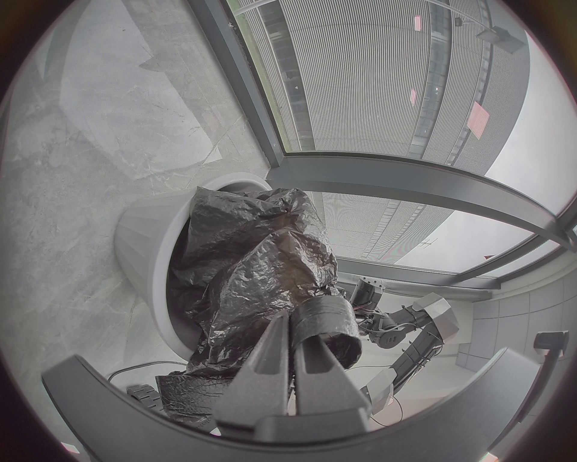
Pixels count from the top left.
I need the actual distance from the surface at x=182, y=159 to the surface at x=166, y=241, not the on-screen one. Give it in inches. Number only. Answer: 11.4
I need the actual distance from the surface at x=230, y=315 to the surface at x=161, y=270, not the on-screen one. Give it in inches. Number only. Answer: 2.1
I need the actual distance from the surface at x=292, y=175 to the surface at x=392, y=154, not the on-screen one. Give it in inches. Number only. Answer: 15.5
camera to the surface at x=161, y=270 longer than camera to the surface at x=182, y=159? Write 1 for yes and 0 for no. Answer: 0
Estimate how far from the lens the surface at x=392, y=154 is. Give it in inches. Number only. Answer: 18.8
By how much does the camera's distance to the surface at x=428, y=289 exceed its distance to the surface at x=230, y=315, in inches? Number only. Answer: 56.3
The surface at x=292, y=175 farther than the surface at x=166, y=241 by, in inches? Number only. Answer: 19.6
